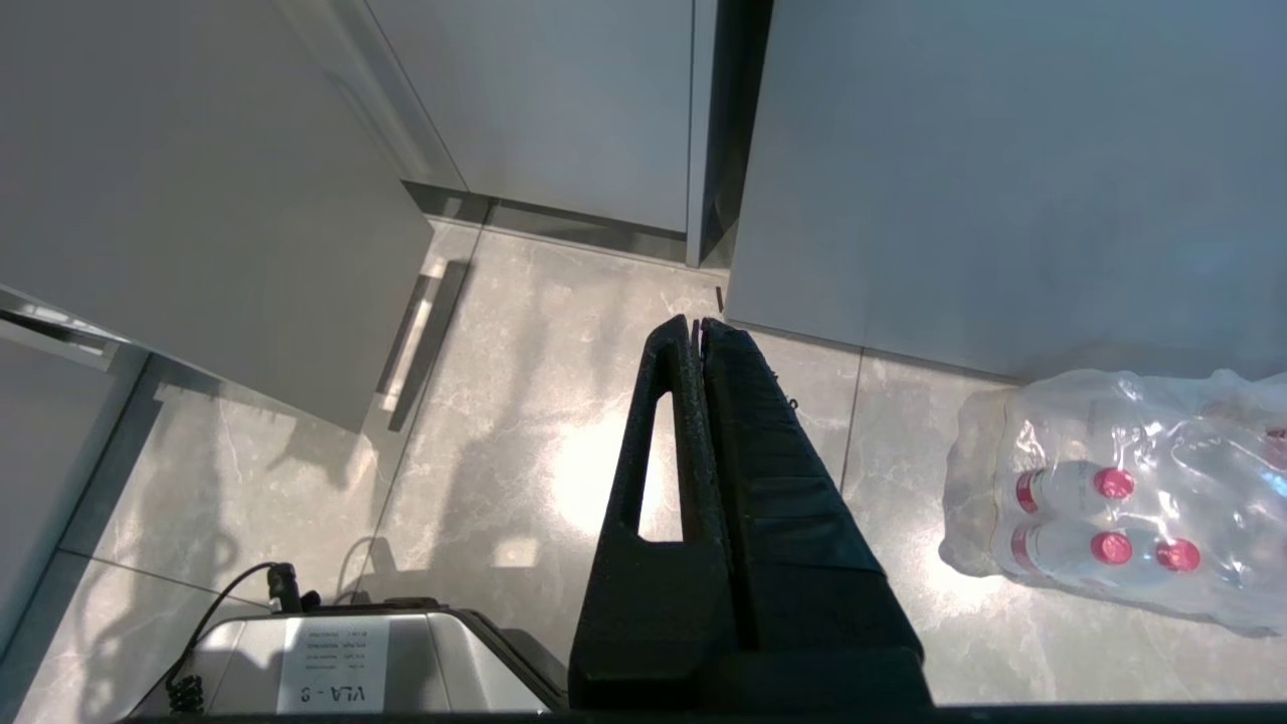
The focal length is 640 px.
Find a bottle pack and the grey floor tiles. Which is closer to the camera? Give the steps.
Bottle pack: at (1116, 503), depth ≈ 64.2 cm
Grey floor tiles: at (522, 401), depth ≈ 88.2 cm
Depths: 64.2 < 88.2
Answer: bottle pack
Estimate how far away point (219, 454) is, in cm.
88.3
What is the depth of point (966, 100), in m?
0.42
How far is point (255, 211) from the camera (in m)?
0.56
